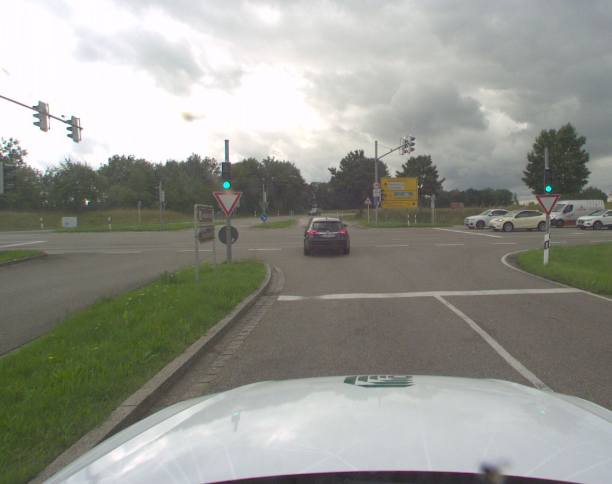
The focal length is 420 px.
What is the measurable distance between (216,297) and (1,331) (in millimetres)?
2980

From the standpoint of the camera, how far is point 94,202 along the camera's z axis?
176 feet

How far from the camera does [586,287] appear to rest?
8.16m

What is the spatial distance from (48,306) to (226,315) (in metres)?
4.41

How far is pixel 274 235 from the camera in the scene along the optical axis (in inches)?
1139

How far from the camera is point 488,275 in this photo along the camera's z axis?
10.6 m

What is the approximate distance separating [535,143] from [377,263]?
4251cm

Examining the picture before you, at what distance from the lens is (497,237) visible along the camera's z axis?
933 inches

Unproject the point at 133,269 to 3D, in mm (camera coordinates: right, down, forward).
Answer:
(-5089, 795, 13931)

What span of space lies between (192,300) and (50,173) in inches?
2106

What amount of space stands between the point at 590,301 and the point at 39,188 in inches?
2422

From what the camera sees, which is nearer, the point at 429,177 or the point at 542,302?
the point at 542,302

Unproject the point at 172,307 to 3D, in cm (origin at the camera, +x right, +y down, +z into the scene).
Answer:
(-189, 93, 665)

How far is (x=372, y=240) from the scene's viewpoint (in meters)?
23.2

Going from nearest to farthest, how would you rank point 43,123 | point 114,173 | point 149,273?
point 149,273
point 43,123
point 114,173

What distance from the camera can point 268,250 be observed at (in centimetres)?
1919

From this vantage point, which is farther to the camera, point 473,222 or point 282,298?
point 473,222

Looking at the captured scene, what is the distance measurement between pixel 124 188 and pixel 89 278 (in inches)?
2383

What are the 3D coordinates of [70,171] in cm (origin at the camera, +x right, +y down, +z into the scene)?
(-2633, -816, 5279)

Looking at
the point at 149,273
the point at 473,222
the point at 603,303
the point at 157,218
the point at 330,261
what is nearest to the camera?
the point at 603,303

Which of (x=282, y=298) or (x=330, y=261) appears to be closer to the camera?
(x=282, y=298)

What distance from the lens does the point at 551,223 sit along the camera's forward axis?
2897 cm

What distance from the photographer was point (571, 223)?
33.2 meters
